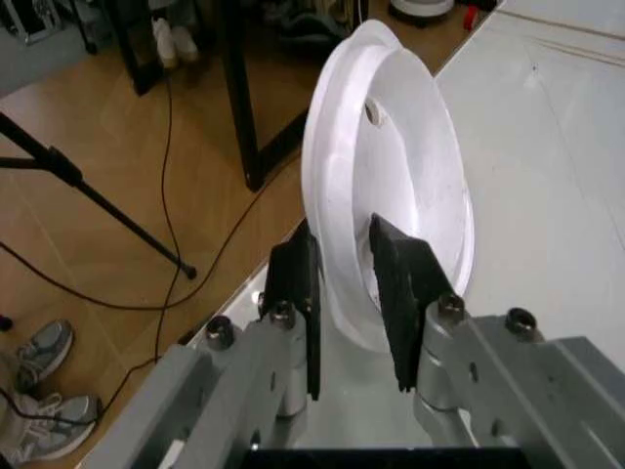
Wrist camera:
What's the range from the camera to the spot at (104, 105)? 1.60 m
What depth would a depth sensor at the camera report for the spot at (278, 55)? 1.80 m
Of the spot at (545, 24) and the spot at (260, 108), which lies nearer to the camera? the spot at (545, 24)
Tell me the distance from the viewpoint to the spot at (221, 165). 1.35 m
